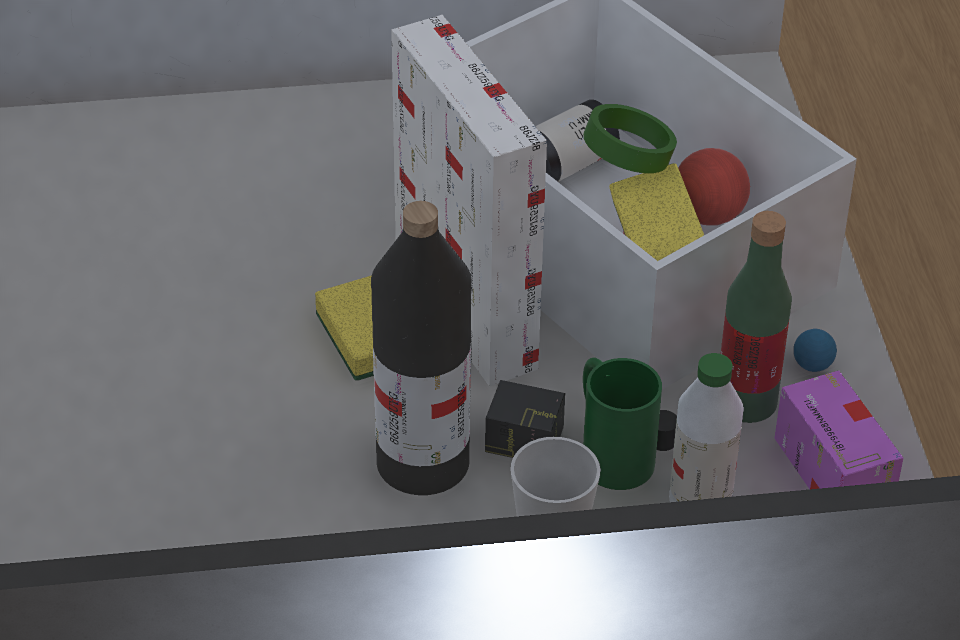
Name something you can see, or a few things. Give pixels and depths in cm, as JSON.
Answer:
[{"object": "box", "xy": [522, 417], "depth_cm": 218.0}, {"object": "ball", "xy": [815, 350], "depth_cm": 226.6}]

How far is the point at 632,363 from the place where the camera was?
84.85 inches

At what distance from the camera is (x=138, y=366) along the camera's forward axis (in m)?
2.291

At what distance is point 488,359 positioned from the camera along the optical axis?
2.253 metres

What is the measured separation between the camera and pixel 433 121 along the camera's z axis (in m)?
2.184

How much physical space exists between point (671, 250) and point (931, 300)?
1.413 m

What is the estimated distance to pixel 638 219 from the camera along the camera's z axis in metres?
2.309

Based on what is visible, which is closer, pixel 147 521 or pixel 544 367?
pixel 147 521

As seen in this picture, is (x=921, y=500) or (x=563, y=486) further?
(x=563, y=486)

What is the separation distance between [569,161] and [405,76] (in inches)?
11.88

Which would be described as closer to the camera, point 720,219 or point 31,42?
point 720,219

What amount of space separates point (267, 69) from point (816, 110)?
1.532m

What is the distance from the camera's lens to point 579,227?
2.225 m

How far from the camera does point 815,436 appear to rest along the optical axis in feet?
7.012

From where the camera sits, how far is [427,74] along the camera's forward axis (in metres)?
2.160

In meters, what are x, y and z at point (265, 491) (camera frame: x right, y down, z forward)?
(-0.200, 0.160, 2.174)

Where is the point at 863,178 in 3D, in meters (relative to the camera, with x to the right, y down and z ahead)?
(0.626, -0.231, 3.806)

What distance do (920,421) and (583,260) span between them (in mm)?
1301
